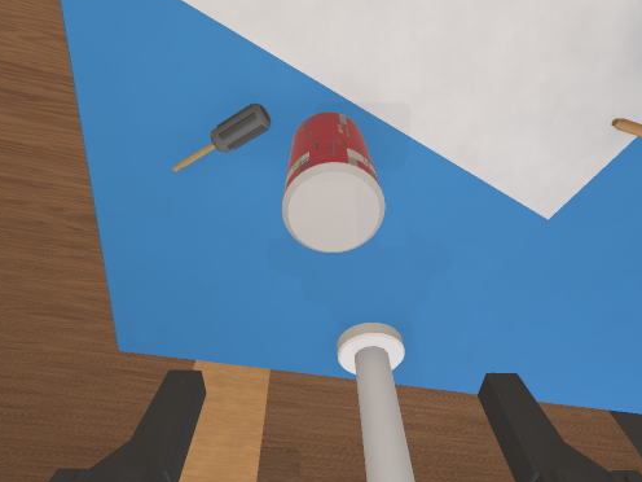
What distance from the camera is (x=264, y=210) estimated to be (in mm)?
355

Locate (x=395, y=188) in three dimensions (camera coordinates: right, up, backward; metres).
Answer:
(0.074, 0.052, -0.343)

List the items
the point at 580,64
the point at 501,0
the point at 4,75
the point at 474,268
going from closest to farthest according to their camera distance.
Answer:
1. the point at 501,0
2. the point at 580,64
3. the point at 474,268
4. the point at 4,75

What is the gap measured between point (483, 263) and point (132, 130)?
38.7cm

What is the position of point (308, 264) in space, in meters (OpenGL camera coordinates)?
(-0.014, -0.027, -0.397)

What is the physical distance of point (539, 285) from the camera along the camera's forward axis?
419 millimetres

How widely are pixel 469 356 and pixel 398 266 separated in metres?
0.208

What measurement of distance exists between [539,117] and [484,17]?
10.1 cm

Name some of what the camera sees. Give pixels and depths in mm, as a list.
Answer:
- can [332, 185]: 207 mm
- plug [633, 128]: 302 mm
- screwdriver [233, 132]: 286 mm

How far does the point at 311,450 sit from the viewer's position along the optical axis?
2257 mm

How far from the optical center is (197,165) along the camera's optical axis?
0.326 meters

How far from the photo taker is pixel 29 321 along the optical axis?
154.6 cm

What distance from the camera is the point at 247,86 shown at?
0.287 m

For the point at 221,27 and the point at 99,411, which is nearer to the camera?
the point at 221,27

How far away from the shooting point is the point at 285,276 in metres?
0.406

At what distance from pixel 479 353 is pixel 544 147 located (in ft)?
0.987

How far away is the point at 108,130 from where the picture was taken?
1.007 feet

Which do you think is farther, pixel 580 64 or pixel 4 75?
pixel 4 75
